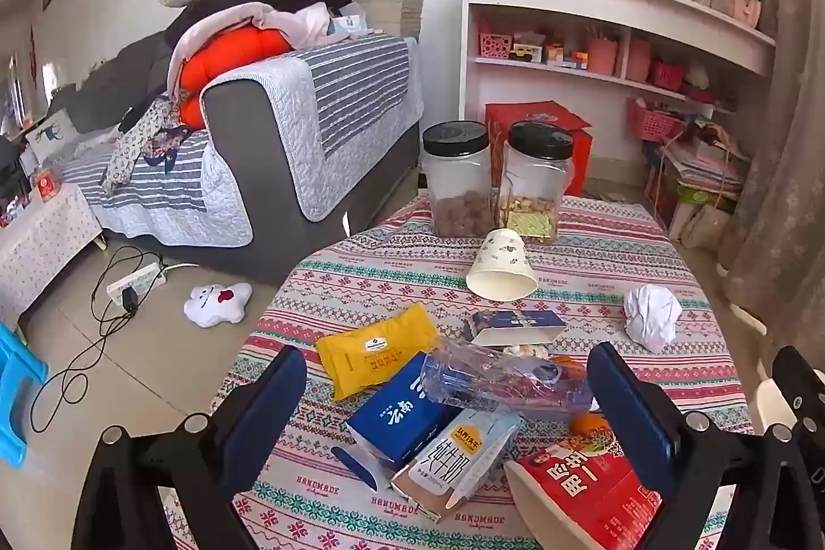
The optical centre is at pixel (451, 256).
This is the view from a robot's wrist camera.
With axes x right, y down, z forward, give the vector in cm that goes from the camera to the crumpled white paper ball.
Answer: (23.3, 7.0, 34.1)
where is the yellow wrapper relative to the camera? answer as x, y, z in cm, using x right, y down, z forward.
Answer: (-7.2, 10.2, 35.1)
